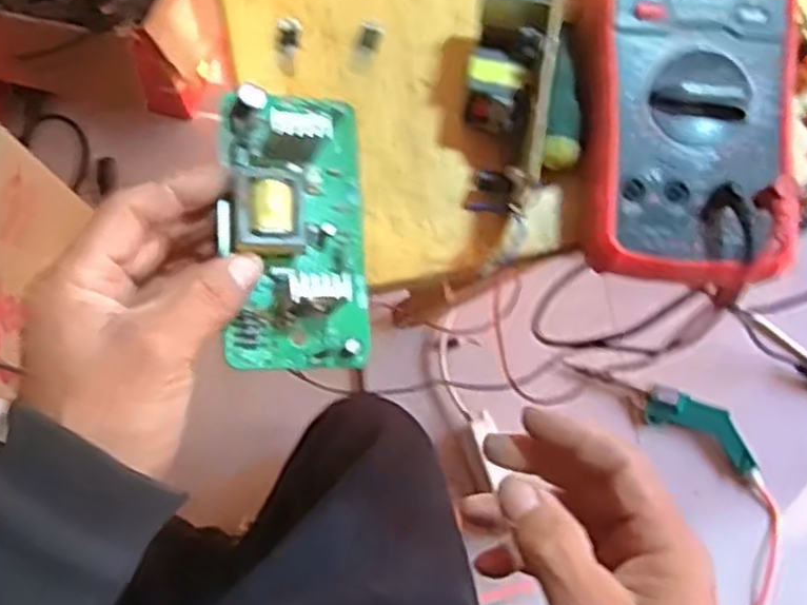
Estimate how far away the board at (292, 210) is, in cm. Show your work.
Edges: (283, 97), (298, 372)
Actual size ≈ 12.1 cm
Size in the image = √((298 - 283)² + (372 - 97)²) = 275 px
Focal length ≈ 830 px
Depth = focal length · actual size / size in the image = 830 · 12.1 / 275 = 36.5 cm
